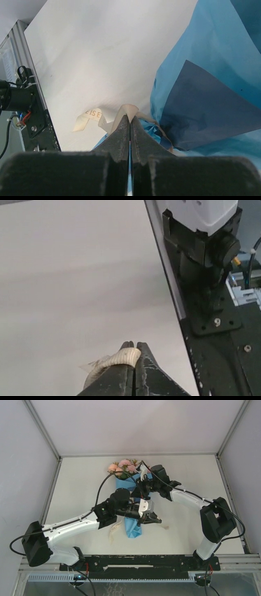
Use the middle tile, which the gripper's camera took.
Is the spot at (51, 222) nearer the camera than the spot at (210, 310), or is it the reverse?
spot at (210, 310)

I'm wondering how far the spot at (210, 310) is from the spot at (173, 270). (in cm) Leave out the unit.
9.4

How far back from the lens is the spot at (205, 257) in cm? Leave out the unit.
35.2

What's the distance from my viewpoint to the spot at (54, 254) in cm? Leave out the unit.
51.5

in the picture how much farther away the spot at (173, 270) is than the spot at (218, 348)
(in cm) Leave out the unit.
7.4

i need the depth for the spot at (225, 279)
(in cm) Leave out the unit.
43.6

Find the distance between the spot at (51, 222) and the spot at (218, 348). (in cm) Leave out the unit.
36.9

